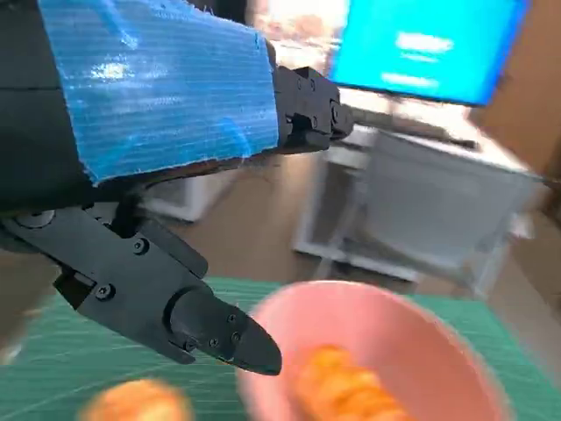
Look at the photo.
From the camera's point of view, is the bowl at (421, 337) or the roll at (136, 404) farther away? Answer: The bowl
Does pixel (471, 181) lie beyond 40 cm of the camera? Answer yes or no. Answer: Yes
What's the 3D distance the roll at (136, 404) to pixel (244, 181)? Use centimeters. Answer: 224.9 cm
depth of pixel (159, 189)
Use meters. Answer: 1.723 m
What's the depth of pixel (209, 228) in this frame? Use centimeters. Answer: 180.5 cm
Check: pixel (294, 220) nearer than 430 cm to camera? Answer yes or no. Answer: Yes
